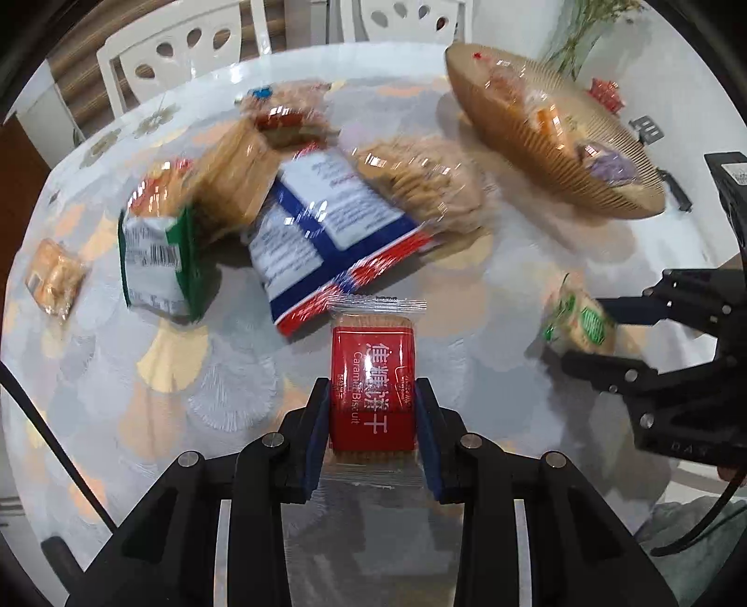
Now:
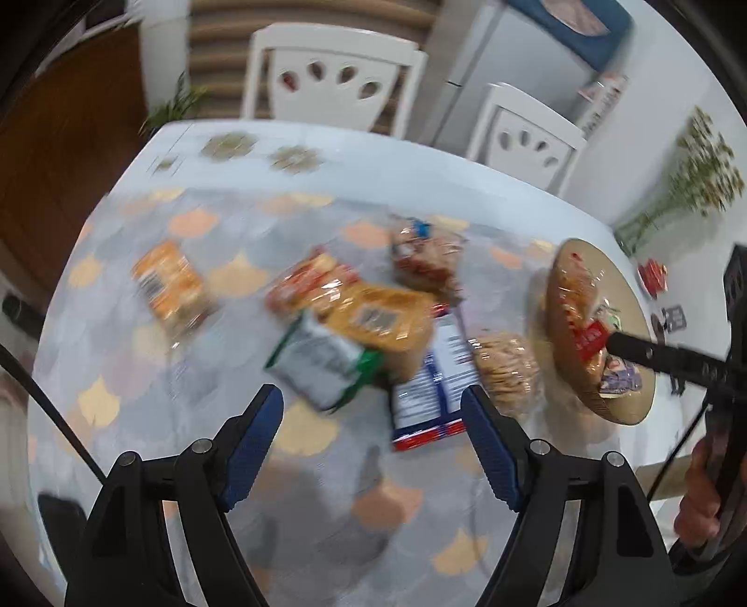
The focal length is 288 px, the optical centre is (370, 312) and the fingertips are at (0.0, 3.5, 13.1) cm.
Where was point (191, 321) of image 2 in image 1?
[67, 298]
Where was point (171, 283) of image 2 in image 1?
[45, 273]
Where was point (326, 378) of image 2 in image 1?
[159, 274]
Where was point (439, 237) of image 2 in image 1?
[283, 89]
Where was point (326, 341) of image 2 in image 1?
[138, 231]
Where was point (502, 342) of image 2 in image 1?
[396, 141]
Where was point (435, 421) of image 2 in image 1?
[324, 270]
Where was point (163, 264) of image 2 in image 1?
[40, 262]
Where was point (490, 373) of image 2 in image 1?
[391, 182]
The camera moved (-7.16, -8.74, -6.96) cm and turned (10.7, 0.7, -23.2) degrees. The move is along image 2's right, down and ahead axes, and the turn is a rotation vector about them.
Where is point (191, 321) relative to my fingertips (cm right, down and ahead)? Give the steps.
In image 1: (67, 298)
Lens distortion: too large to triangulate
Depth by eye ≈ 20.0 cm
Right of the camera ≈ -14.4 cm
Down from the camera ≈ 0.7 cm
Offset = (right, down, depth) - fingertips = (-14.4, 0.7, 20.0) - (0.0, 3.5, 13.1) = (-14.4, -2.8, 6.9) cm
Between the fingers? no
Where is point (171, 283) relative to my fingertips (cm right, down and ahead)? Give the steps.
In image 1: (45, 273)
Lens distortion: too large to triangulate
Depth by eye ≈ 19.0 cm
Right of the camera ≈ -15.9 cm
Down from the camera ≈ -2.3 cm
Offset = (right, down, depth) - fingertips = (-15.9, -2.3, 19.0) - (0.0, 3.5, 13.1) = (-15.9, -5.8, 5.9) cm
Between the fingers? no
